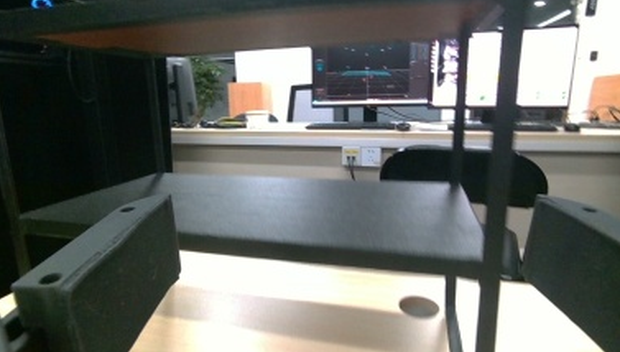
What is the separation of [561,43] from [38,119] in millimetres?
2070

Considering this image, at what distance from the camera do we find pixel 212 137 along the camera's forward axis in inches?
64.60

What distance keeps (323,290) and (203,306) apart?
149mm

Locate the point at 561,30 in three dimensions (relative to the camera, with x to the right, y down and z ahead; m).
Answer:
(1.031, -0.596, 1.441)

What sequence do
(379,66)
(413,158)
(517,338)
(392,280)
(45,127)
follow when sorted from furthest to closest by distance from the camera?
1. (379,66)
2. (45,127)
3. (413,158)
4. (392,280)
5. (517,338)

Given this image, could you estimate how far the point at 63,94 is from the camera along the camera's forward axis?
1413mm

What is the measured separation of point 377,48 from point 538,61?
2.276 ft

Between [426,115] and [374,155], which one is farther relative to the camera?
[426,115]

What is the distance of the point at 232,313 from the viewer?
1.379ft

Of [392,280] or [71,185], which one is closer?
[392,280]

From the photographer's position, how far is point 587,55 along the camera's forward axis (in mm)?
2925

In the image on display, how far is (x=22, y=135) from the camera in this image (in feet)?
4.21

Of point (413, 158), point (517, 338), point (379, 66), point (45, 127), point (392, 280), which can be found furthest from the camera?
point (379, 66)

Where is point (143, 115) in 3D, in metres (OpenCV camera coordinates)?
(-0.651, -0.235, 1.421)

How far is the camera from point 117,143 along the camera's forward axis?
4.901 ft

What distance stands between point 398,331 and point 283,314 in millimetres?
129

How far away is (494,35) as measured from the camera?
60.33 inches

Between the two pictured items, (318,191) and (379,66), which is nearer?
(318,191)

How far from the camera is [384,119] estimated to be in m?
1.87

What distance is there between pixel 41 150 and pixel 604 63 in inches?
148.51

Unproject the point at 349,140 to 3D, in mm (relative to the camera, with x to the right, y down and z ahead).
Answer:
(167, -148, 1507)

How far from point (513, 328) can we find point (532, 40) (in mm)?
1529

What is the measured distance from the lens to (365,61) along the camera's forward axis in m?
1.74
